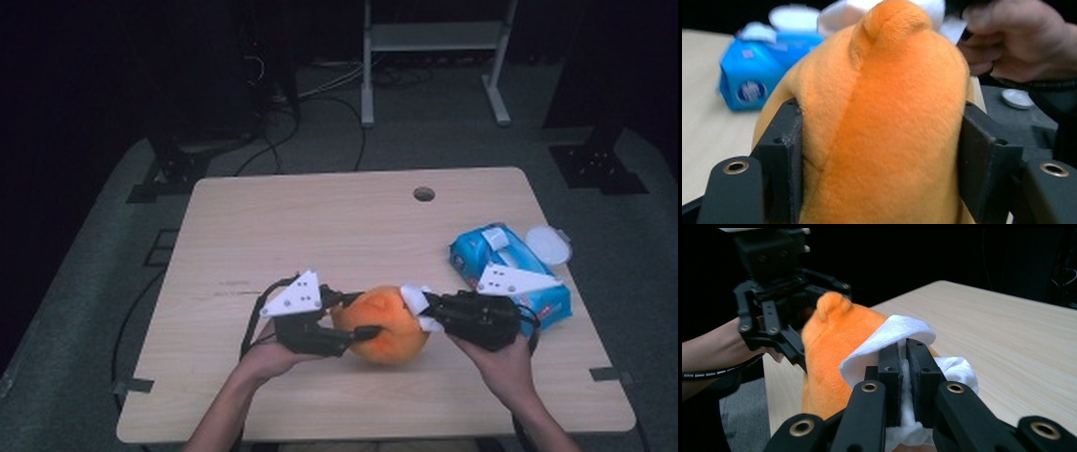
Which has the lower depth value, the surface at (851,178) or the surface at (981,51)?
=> the surface at (851,178)
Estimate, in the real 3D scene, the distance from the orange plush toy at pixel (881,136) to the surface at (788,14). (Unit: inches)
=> 16.2in
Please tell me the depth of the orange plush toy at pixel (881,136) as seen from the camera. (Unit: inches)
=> 3.0in
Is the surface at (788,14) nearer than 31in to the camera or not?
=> yes
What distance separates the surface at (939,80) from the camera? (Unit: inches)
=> 3.2in
